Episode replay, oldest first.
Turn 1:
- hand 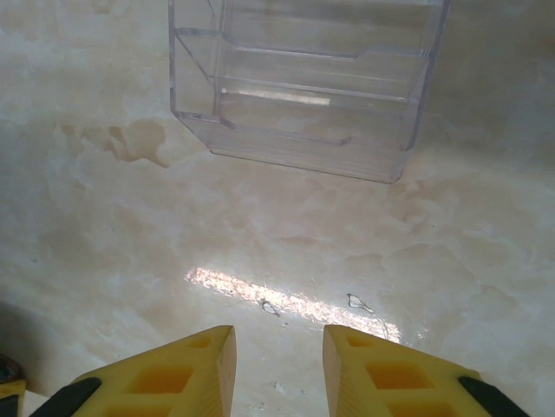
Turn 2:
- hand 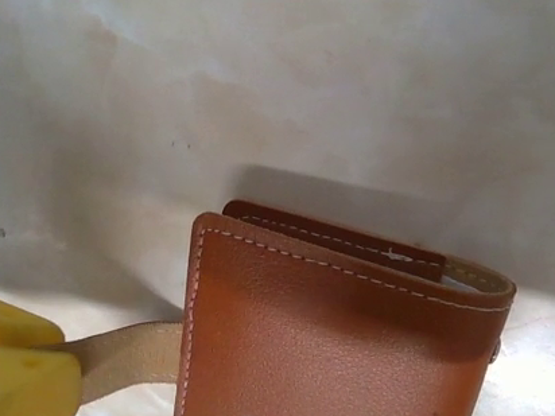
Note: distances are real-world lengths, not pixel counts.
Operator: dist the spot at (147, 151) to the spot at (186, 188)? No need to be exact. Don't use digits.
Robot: Fifteen millimetres.
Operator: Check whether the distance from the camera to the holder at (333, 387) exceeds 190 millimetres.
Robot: No.
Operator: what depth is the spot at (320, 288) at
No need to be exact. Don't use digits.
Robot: One hundred fifteen millimetres.
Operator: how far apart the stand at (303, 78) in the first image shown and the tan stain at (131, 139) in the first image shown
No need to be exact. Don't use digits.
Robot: One hundred eleven millimetres.
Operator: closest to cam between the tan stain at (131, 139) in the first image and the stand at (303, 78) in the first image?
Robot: The stand.
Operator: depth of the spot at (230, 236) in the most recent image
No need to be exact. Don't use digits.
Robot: One hundred twenty-three millimetres.
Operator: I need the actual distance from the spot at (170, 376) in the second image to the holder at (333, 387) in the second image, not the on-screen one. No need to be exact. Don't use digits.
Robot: Fifty-seven millimetres.
